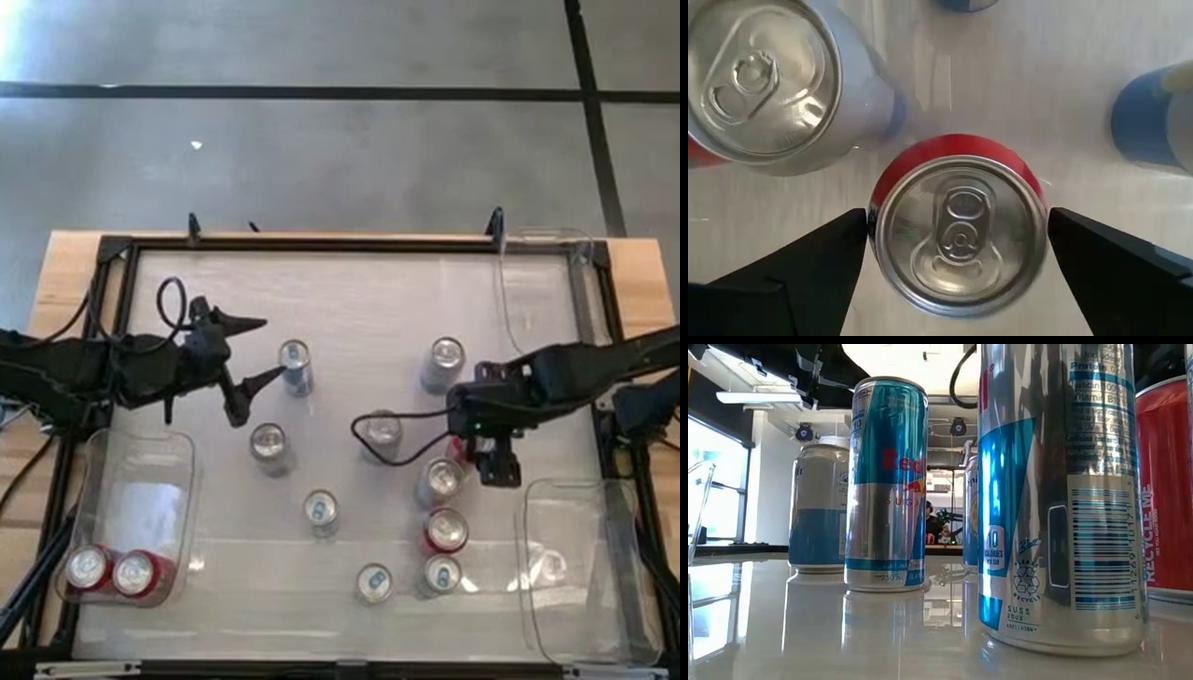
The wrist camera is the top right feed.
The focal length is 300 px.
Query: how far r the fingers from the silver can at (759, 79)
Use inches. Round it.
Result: 3 inches
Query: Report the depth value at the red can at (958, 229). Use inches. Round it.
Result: 4 inches
